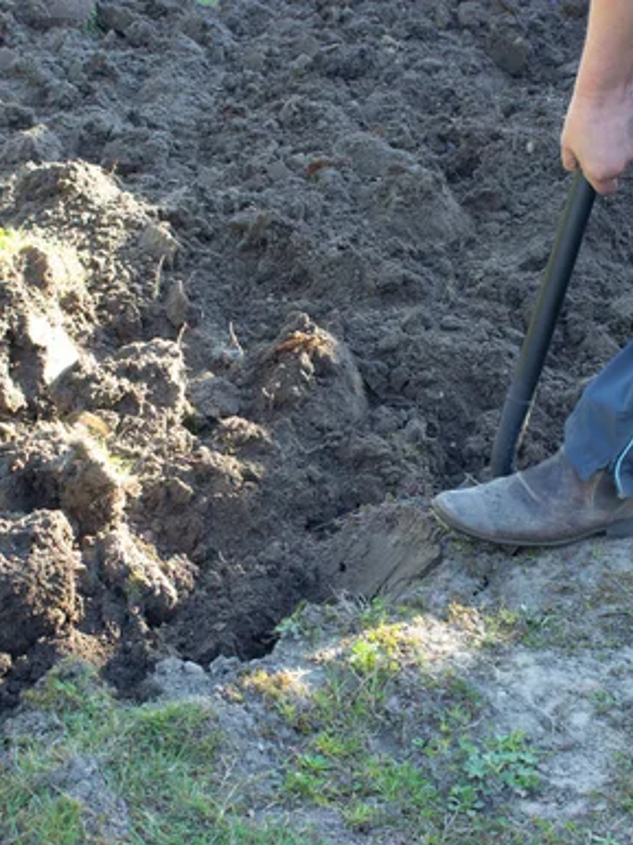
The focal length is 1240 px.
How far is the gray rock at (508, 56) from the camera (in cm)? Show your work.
Opposite edges: (511, 28), (511, 77)
True size ≈ 24.0 cm
Size in the image = 77 − 28 = 49 px
Depth = focal length × true size ÷ size in the image = 1240 × 24.0 ÷ 49 = 607.3 cm
